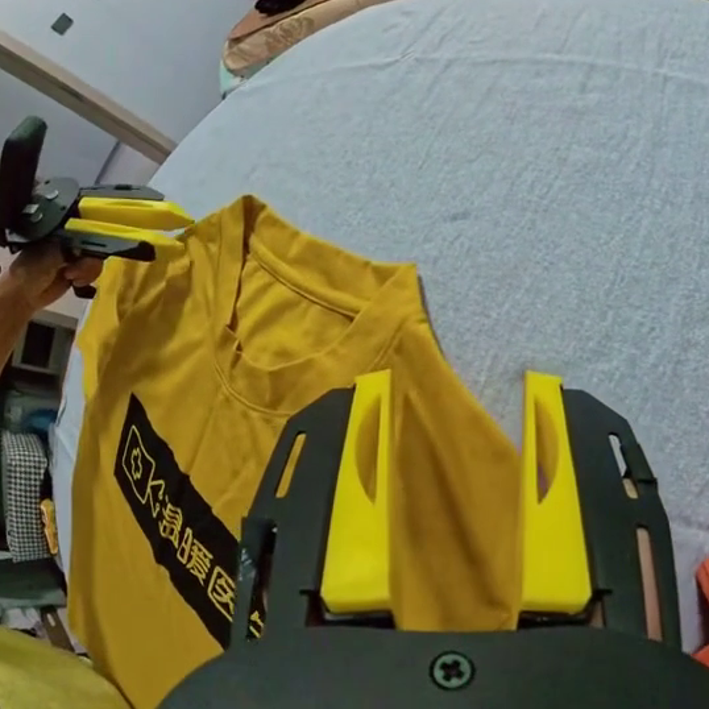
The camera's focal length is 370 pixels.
Quick one: the surface at 193,123 or the surface at 226,239, which is farther out from the camera? Answer in a sentence.
Between the surface at 226,239 and the surface at 193,123, the greater distance from the camera belongs to the surface at 193,123.

what depth is the surface at 654,328 at
Give it in m. A rough figure will do. Answer in a sentence.
The distance from the camera to the surface at 654,328 comes out to 0.14 meters.

Find the distance between the surface at 672,216 and the camera. Give it in m. A rough figure will do. Answer in a sentence.
The range from the camera to the surface at 672,216 is 0.14 meters.

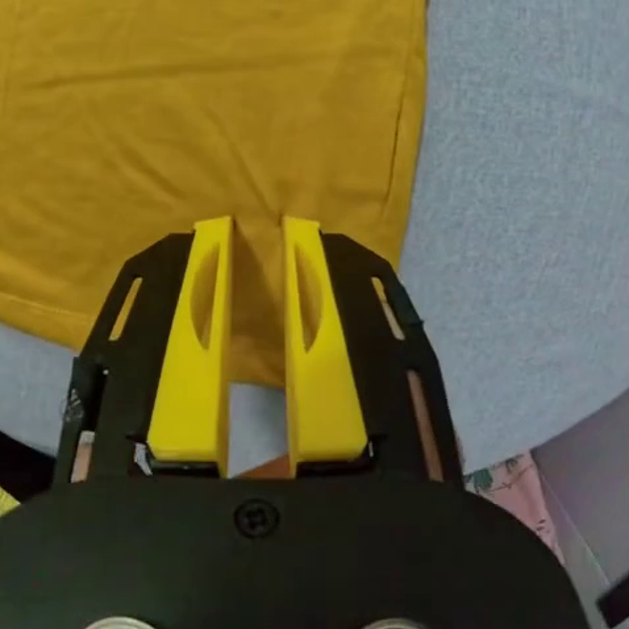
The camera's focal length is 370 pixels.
Quick one: the surface at 71,528 or the surface at 482,366, which is farther out from the camera? Answer in a sentence.
Between the surface at 482,366 and the surface at 71,528, the greater distance from the camera belongs to the surface at 482,366.

what depth is the surface at 484,167 at
Give it in m. A rough figure will do. Answer in a sentence.
The distance from the camera to the surface at 484,167 comes out to 0.18 meters.

Find the distance between the surface at 324,83 and the camera. Give it in m. A rough figure will do. Answer in a sentence.
The range from the camera to the surface at 324,83 is 0.15 meters.

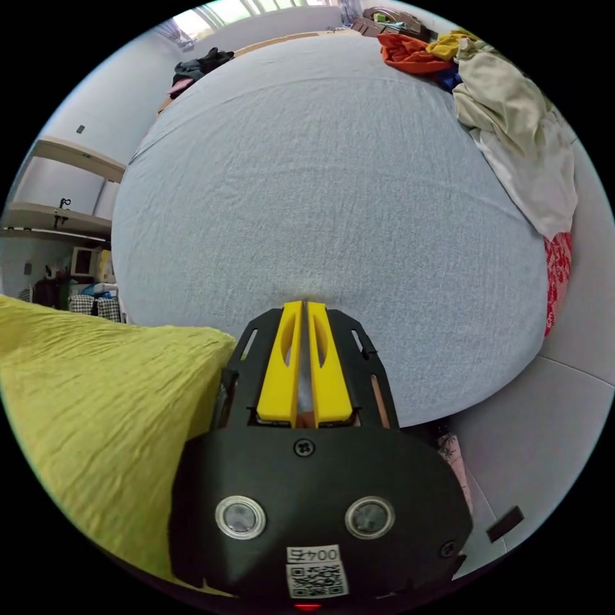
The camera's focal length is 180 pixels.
what depth is the surface at 409,394 at
Give it in m. A rough figure will do. Answer in a sentence.
The distance from the camera to the surface at 409,394 comes out to 0.17 meters.

Find the distance between the surface at 232,229 and the camera. Give it in m. A rough figure will do. Answer in a sentence.
The range from the camera to the surface at 232,229 is 0.20 meters.

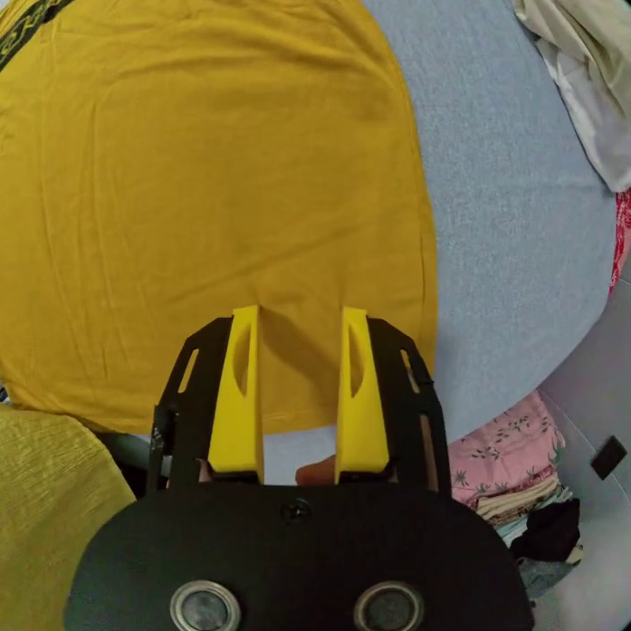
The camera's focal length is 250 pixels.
what depth is the surface at 269,120 at
Give it in m. A rough figure will do. Answer in a sentence.
The distance from the camera to the surface at 269,120 comes out to 0.13 meters.

Find the distance between the surface at 476,340 and the camera. Give it in m. A rough figure will do. Answer in a sentence.
The range from the camera to the surface at 476,340 is 0.22 meters.

